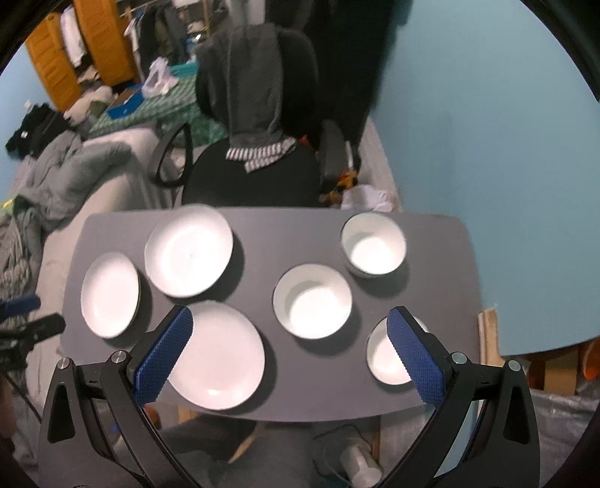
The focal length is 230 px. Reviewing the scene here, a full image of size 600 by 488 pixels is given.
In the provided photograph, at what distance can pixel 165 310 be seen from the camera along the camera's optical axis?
0.340 m

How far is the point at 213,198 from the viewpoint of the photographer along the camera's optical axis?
2.248 ft

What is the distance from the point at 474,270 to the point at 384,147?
0.652m

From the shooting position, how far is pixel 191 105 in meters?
1.136

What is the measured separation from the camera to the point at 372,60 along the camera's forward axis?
0.677 meters

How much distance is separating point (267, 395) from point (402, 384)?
215 millimetres

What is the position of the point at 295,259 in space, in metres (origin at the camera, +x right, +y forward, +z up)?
(0.008, 0.380, -0.027)

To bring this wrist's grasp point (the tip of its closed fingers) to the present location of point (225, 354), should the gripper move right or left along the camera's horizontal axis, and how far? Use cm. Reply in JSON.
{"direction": "left", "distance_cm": 9.9}

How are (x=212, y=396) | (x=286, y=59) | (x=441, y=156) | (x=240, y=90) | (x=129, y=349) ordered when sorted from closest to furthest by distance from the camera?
(x=212, y=396), (x=129, y=349), (x=441, y=156), (x=286, y=59), (x=240, y=90)

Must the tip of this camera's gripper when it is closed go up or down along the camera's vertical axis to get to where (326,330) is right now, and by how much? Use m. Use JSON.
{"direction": "down", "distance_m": 0.087}

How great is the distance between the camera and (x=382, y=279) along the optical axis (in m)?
0.365

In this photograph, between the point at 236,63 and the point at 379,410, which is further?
the point at 236,63

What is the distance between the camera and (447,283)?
358 mm

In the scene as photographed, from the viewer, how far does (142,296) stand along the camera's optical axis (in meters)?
0.348

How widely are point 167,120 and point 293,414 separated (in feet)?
5.231

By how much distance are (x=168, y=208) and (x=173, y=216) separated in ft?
2.998

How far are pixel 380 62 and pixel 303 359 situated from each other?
41.08 inches

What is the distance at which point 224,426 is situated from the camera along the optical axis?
1.382 feet

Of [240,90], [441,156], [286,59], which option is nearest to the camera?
[441,156]

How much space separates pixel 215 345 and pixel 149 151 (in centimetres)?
106.0

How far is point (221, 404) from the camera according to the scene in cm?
26.3

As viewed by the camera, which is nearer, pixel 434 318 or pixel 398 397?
pixel 398 397

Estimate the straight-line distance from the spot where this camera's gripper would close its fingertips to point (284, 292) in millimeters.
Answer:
208

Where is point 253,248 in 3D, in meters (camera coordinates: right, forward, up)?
(-0.064, 0.388, -0.009)

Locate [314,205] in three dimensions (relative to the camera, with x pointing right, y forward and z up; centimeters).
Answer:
(6.8, 67.6, 11.3)

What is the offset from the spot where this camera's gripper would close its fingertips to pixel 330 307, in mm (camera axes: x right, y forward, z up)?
(60, 211, -61)

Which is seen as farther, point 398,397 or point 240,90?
point 240,90
